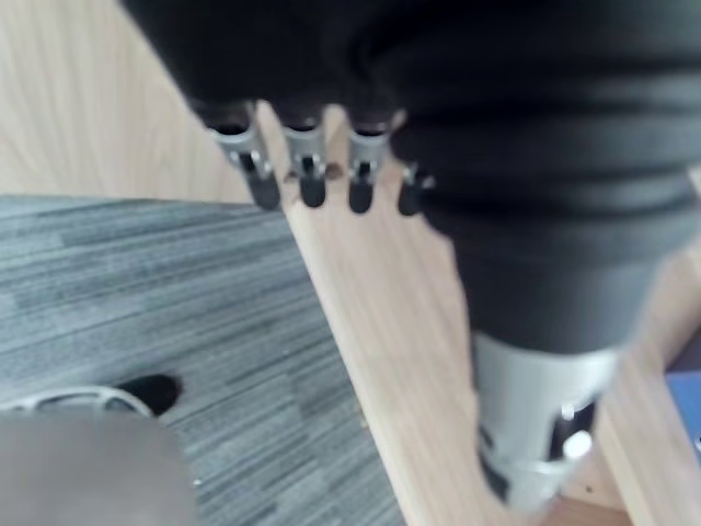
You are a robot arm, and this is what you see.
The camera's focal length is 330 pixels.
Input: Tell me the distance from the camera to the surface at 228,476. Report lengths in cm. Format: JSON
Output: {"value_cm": 50.4}
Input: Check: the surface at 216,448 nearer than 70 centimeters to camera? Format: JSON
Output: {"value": true}
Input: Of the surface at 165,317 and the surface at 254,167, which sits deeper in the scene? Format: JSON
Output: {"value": "surface at 165,317"}
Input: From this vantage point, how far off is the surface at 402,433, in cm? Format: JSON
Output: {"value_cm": 60.1}
